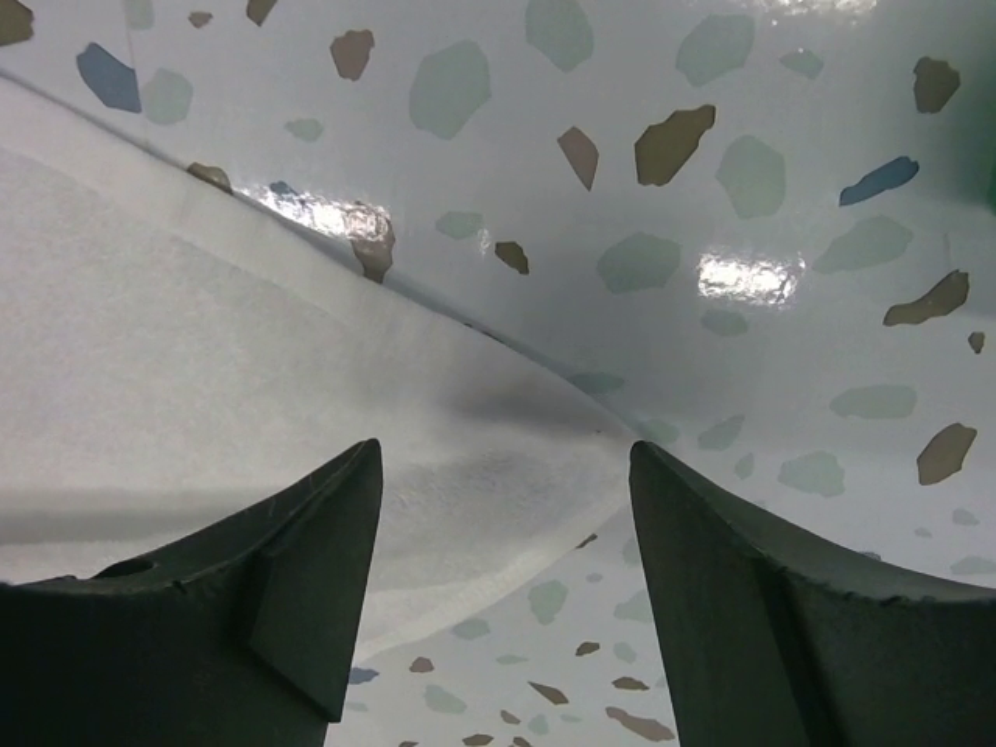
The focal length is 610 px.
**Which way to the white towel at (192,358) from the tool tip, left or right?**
The answer is left.

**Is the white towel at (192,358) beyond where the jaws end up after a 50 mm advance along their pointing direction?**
No.

